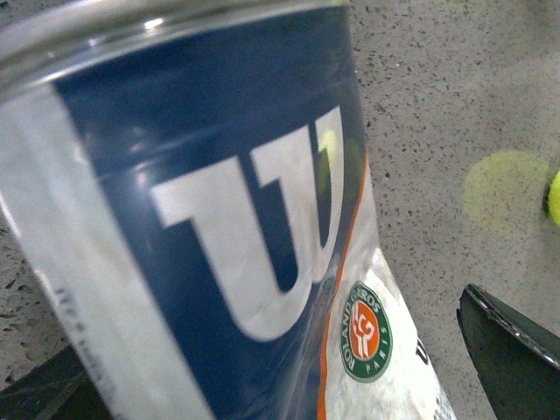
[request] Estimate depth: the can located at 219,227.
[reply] 85mm
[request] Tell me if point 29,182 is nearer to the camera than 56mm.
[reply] no
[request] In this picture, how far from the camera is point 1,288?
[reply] 92mm
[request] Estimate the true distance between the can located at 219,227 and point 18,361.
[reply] 69mm
